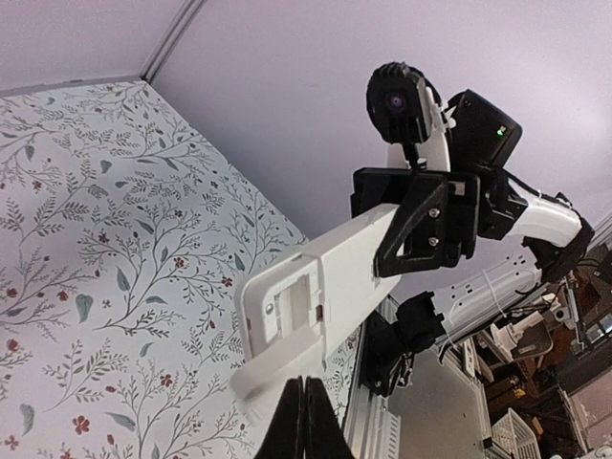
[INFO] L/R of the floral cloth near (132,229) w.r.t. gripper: left
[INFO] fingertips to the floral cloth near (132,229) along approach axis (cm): 28.3
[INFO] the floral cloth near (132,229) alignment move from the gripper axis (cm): left by 22.3, down by 8.1
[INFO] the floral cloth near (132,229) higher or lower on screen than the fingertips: higher
